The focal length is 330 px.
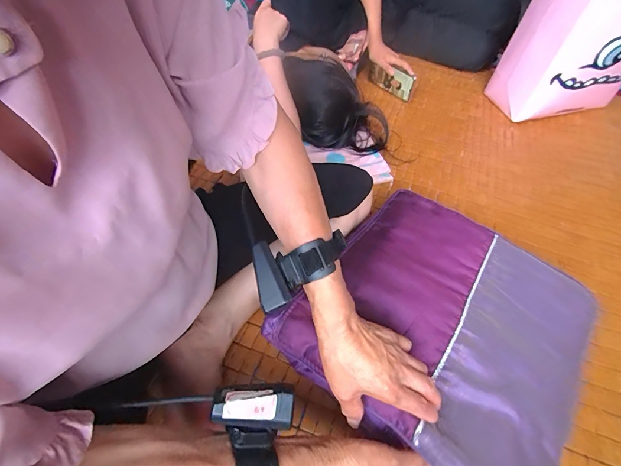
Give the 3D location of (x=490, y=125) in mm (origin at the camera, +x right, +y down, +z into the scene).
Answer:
(494, -294, 896)

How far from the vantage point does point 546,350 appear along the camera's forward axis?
1.365 ft

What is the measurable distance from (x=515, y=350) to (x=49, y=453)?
461 millimetres

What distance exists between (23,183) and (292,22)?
73.6 centimetres

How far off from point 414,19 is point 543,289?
94.7 centimetres

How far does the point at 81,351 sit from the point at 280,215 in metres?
0.184

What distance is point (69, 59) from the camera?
16.4cm

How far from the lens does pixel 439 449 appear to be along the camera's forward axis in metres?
0.322

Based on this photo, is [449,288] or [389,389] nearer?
[389,389]

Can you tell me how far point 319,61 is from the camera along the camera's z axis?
2.420 ft

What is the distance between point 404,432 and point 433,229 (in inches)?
11.50

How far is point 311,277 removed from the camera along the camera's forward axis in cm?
31.4

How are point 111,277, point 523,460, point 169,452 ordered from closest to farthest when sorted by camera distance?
point 111,277, point 169,452, point 523,460

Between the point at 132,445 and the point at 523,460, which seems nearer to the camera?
the point at 132,445

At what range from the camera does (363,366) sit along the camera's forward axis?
31.2 centimetres

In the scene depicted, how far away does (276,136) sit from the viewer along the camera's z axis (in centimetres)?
30.9

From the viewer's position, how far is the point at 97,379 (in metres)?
0.290

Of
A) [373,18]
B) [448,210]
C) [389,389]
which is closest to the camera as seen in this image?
[389,389]

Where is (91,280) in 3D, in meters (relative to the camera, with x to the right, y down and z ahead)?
(-0.139, 0.030, 0.211)

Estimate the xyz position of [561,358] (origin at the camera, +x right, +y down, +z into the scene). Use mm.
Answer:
(315, 157, 414)

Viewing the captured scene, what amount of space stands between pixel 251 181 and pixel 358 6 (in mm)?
744

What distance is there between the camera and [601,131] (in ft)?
2.925

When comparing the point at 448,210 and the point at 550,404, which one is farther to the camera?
the point at 448,210
